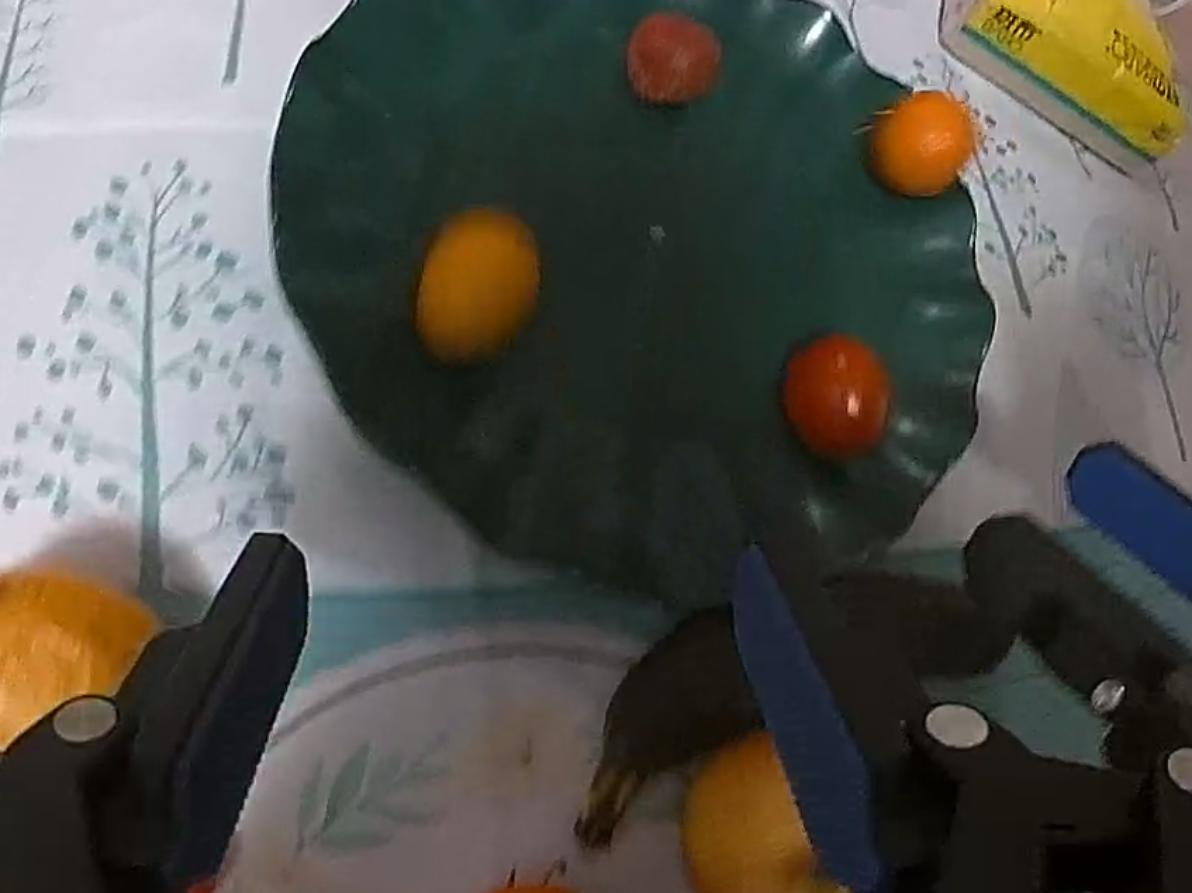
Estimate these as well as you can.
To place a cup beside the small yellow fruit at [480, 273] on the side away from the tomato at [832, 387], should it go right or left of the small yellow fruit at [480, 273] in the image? left
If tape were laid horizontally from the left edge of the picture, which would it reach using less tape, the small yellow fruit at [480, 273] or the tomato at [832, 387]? the small yellow fruit
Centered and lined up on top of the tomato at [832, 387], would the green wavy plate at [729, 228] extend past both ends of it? yes
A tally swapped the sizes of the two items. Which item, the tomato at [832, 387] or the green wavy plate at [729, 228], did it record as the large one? the tomato
